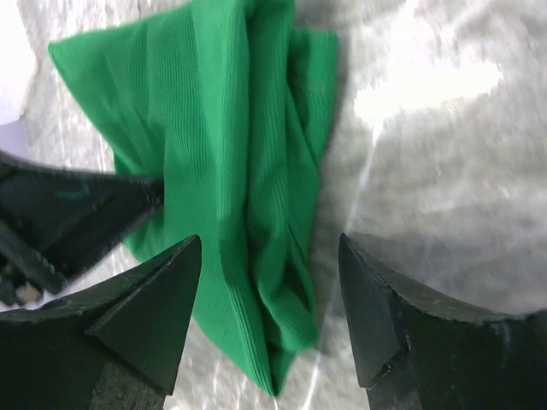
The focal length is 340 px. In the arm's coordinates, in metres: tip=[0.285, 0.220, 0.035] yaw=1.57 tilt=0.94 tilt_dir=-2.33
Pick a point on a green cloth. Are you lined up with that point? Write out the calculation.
Green cloth: at (208, 94)
Going straight down, the gripper lands at: (268, 245)
Error right in the picture ~ -0.029 m
Error up in the picture ~ 0.064 m
Picture right, in the arm's axes = (cos(yaw), sin(yaw)) = (cos(1.57), sin(1.57)) = (0.001, 1.000)
Picture up, in the arm's axes = (-sin(yaw), cos(yaw)) = (-1.000, 0.001)
Move = error right * picture right + error up * picture up = -0.029 * (0.001, 1.000) + 0.064 * (-1.000, 0.001) = (-0.064, -0.029) m
New position = tip + move = (0.285, 0.220) + (-0.064, -0.029) = (0.221, 0.191) m
Distance to move = sqrt((-0.064)**2 + (-0.029)**2) = 0.070 m
Lined up (within 0.02 m)? 0.070 >= 0.02, so no
